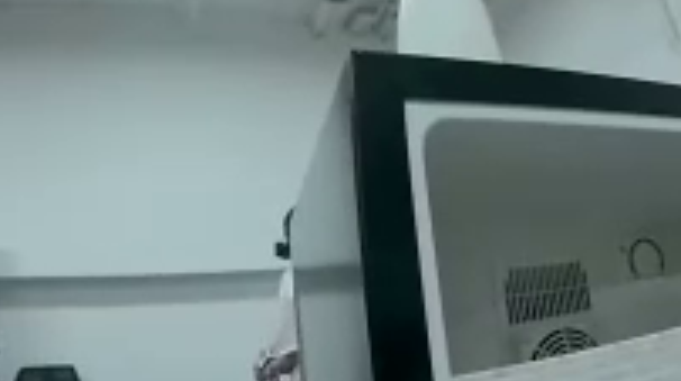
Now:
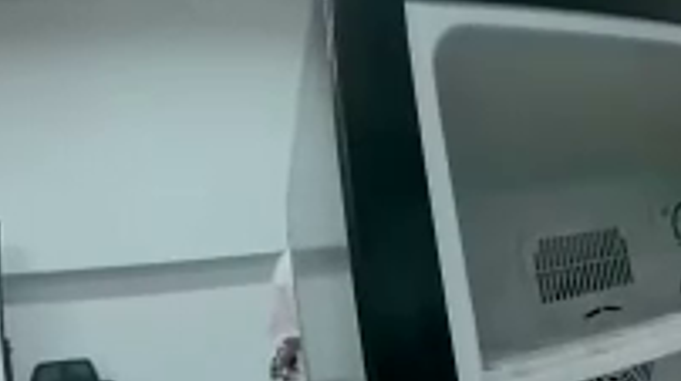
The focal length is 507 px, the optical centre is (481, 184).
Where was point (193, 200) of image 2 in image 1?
[184, 215]
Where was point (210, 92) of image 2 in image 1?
[206, 110]
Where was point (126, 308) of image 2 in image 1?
[112, 318]
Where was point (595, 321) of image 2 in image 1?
[555, 344]
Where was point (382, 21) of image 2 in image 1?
[388, 120]
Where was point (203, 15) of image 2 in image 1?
[203, 33]
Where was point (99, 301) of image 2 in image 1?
[86, 309]
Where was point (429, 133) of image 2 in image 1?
[419, 198]
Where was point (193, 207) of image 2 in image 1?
[183, 222]
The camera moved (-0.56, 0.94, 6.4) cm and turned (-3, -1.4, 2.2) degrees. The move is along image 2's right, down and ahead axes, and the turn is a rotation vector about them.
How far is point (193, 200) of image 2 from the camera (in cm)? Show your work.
Same point in image 1: (184, 215)
Lens distortion: too large to triangulate
Depth ≈ 251.5 cm
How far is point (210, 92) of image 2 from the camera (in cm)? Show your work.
Same point in image 1: (206, 110)
Lens distortion: too large to triangulate
Depth ≈ 265.7 cm
